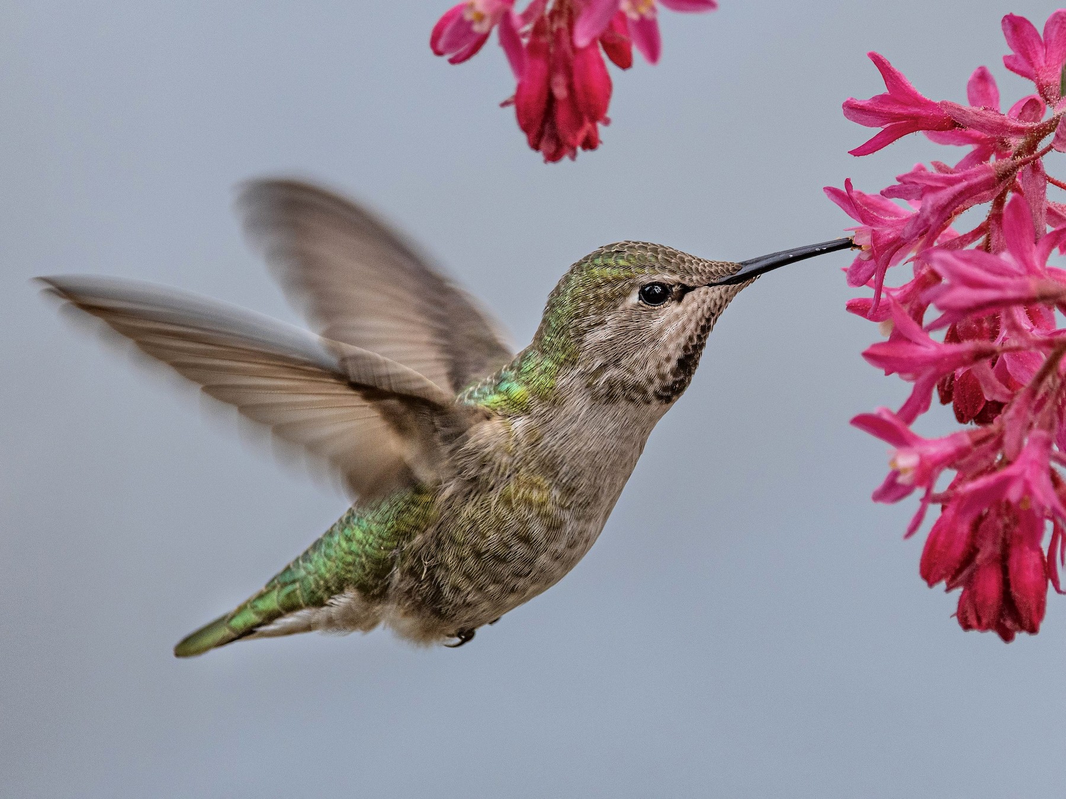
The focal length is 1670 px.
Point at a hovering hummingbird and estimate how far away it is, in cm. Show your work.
Position in the image: (432, 410)
Endpoints: (48, 289), (847, 244)
Apparent span = sqrt((847 - 48)**2 + (289 - 244)**2) = 800 px
Real span ~ 9.8 cm
Depth = focal length * real span / apparent span = 1670 * 9.8 / 800 = 20.5 cm
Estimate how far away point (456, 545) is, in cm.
20.7
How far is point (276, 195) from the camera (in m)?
0.220
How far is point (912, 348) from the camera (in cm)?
14.8
